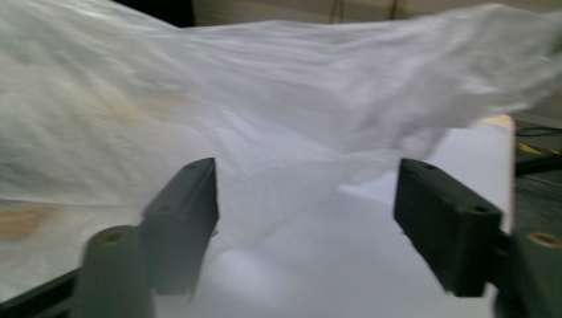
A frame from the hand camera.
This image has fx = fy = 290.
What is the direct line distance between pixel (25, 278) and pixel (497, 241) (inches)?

Roughly 11.0 inches.

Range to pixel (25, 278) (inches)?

Roughly 8.1 inches.

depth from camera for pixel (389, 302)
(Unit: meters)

Roughly 0.187 meters.

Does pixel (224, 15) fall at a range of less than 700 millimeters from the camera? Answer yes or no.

No.

